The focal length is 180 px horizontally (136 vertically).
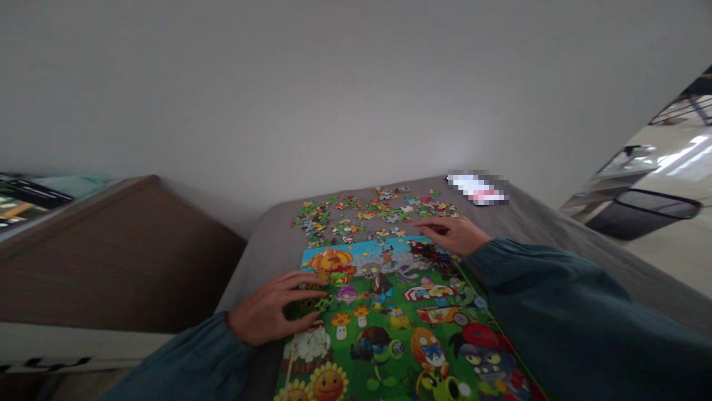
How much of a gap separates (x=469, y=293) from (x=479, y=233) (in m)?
0.122

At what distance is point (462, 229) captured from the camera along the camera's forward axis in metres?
0.272

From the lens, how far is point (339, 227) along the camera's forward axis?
1.400ft

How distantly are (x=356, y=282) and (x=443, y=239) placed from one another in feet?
0.587

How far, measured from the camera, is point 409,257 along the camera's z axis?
0.338 metres

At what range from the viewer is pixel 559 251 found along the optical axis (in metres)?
0.238

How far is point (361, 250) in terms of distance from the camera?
370 millimetres

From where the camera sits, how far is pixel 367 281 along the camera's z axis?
1.016 feet

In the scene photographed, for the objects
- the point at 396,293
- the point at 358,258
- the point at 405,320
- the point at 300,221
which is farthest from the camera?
the point at 300,221

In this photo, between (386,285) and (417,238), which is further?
(417,238)

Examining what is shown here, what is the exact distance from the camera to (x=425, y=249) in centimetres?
35.2

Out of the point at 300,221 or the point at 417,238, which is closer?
the point at 417,238

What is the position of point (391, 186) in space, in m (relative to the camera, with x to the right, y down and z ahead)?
(0.094, -0.059, 0.545)

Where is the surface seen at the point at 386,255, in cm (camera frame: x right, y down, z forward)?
(4.9, 14.2, 34.8)

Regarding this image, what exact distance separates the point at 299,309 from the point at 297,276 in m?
0.069

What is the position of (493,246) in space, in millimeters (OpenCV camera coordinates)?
(188, 85, 254)

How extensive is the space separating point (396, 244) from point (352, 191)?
264mm

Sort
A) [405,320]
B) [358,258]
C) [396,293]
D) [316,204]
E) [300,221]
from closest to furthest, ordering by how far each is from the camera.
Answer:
[405,320] < [396,293] < [358,258] < [300,221] < [316,204]

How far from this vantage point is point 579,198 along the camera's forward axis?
3.745 ft

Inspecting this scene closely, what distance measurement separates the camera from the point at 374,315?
26.3cm

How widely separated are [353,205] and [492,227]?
1.073 ft

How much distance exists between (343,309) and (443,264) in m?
0.191

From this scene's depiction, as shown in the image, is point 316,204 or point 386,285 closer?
point 386,285
